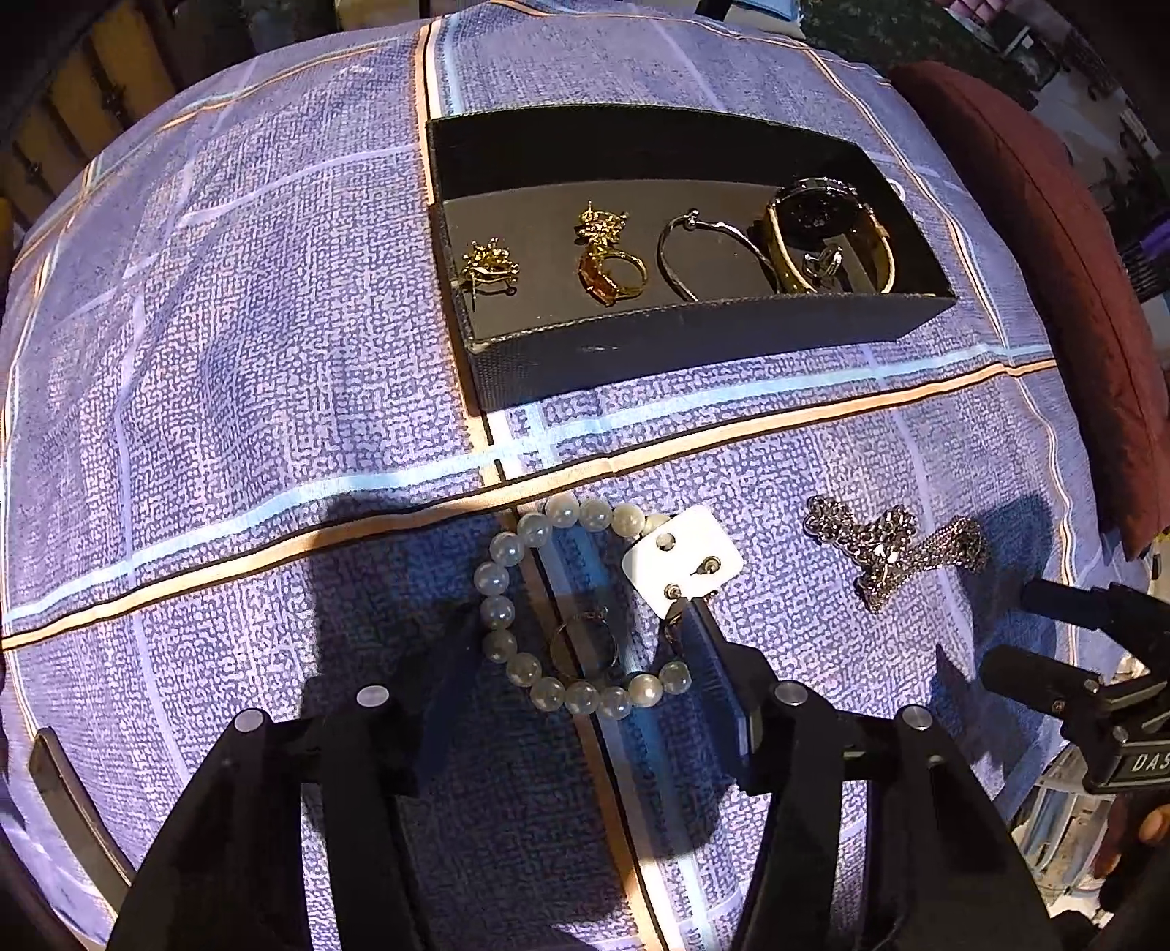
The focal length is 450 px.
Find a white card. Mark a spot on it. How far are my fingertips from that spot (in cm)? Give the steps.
Where the fingertips would meet: at (583, 609), depth ≈ 13.1 cm
White card: at (684, 560), depth ≈ 12.3 cm
Ahead = object depth − fingertip depth = 12.3 − 13.1 = -0.8 cm
Right of the fingertips ≈ 2.8 cm
Down from the fingertips ≈ -1.6 cm
Straight-line distance = √(ahead² + right² + down²) = √((-0.8)² + 2.8² + (-1.6)²) = 3.3 cm
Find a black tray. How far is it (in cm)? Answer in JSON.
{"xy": [688, 341], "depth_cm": 12.7}
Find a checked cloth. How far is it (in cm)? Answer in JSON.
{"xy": [257, 366], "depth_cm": 12.3}
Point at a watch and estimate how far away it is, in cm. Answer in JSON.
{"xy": [831, 235], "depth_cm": 16.1}
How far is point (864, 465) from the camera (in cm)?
15.3
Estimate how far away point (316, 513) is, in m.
0.118
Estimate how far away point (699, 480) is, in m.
0.142
